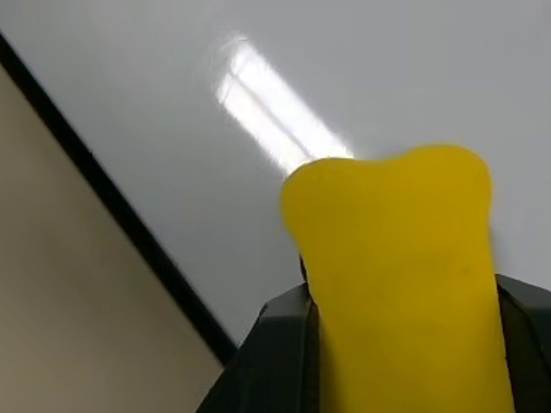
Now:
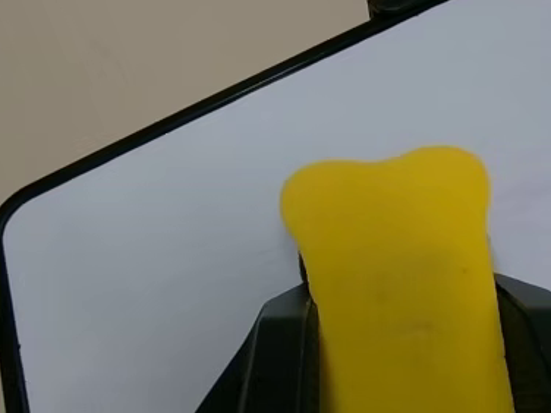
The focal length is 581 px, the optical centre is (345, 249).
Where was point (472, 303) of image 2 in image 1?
moved
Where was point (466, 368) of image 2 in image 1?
moved
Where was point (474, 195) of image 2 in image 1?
moved
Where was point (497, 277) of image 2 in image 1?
on the gripper
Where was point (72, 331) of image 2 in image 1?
out of view
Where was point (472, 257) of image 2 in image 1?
moved
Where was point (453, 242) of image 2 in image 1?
moved
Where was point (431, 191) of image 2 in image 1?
moved
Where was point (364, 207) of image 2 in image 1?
moved
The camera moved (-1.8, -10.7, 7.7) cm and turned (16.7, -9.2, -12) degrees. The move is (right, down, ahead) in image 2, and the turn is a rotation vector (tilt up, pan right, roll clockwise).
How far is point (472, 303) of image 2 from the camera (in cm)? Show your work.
Match in image 1: it moved, so can't triangulate
Depth by eye ~ 8.6 cm
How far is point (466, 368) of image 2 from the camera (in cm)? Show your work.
Match in image 1: it moved, so can't triangulate
Depth by eye ~ 8.2 cm
